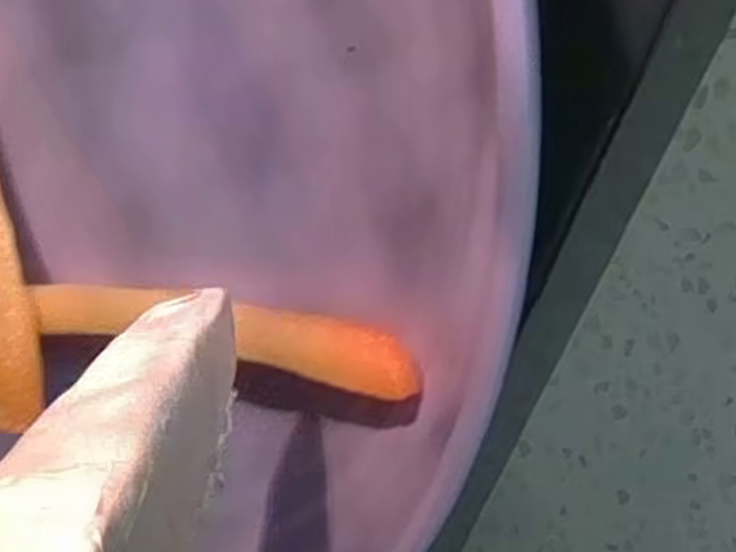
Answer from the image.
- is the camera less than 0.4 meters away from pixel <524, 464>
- yes
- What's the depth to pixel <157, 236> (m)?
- 0.157 meters
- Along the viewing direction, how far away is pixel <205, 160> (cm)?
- 14.9 centimeters
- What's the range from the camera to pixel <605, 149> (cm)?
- 12.5 centimeters
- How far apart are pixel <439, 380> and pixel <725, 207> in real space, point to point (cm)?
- 7.7 centimeters
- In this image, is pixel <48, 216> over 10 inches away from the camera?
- no
